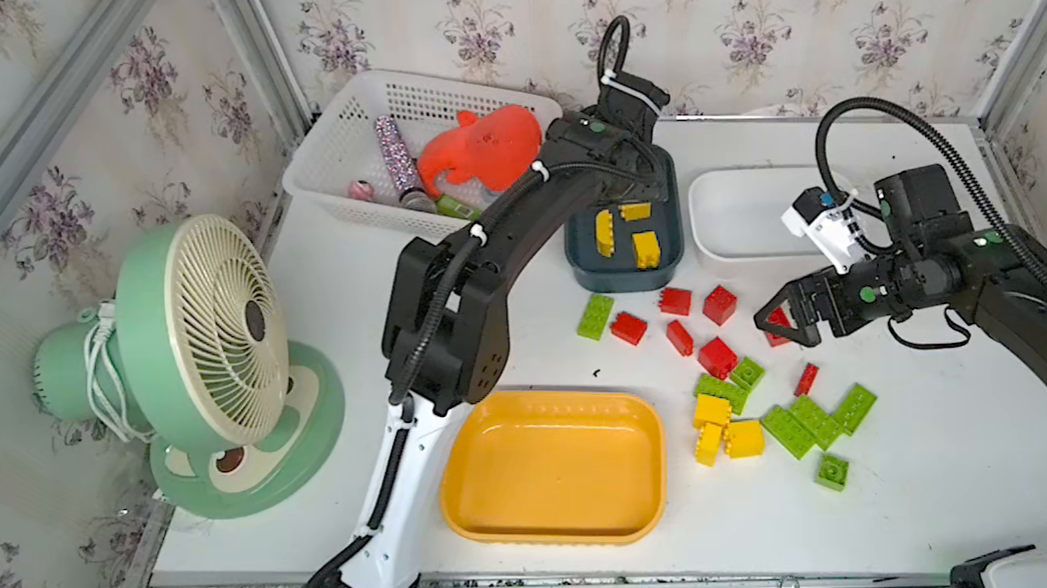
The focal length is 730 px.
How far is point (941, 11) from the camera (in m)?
1.151
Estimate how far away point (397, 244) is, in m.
1.069
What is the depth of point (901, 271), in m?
0.679
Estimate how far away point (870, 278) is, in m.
0.701
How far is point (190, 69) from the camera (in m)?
0.957
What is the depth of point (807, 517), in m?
0.836
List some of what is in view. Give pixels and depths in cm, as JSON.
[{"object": "green lego plate", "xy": [593, 324], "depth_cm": 99.5}, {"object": "red lego brick", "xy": [717, 358], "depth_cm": 93.8}, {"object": "red lego brick", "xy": [720, 304], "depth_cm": 97.7}, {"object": "red flat lego brick", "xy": [676, 334], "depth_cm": 96.2}, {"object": "purple bottle in basket", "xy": [402, 164], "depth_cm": 110.6}, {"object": "yellow lego brick", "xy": [709, 409], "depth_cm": 89.5}]
